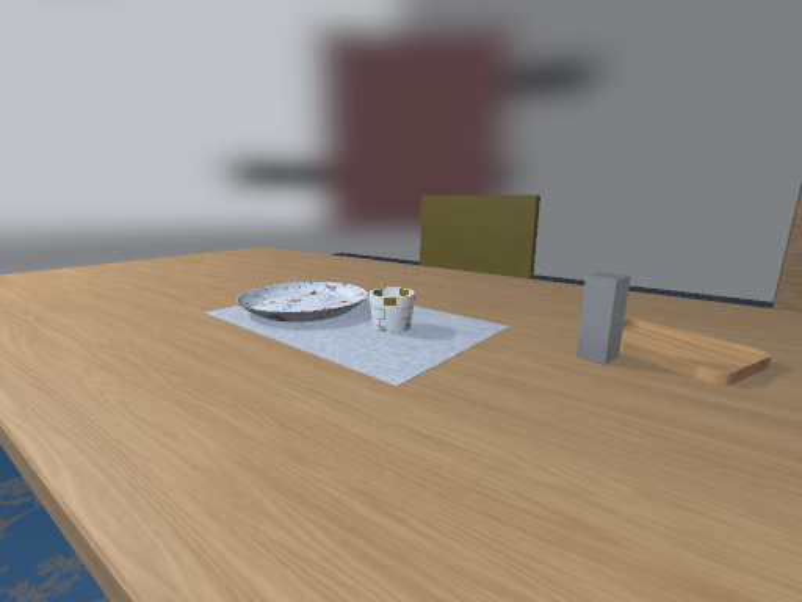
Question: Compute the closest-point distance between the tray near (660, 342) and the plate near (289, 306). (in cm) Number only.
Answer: 28.9

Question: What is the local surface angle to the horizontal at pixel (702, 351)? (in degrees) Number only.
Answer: 2

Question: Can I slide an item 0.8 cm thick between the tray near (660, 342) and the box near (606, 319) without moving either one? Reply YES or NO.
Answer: YES.

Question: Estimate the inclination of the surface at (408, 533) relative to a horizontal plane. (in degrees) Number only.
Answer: 0

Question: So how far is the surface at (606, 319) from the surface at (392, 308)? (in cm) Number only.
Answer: 23.1

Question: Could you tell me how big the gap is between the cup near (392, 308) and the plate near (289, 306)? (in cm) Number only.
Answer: 3.7

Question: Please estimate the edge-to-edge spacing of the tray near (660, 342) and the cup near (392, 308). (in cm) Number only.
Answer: 20.6

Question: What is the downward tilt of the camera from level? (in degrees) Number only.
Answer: 14

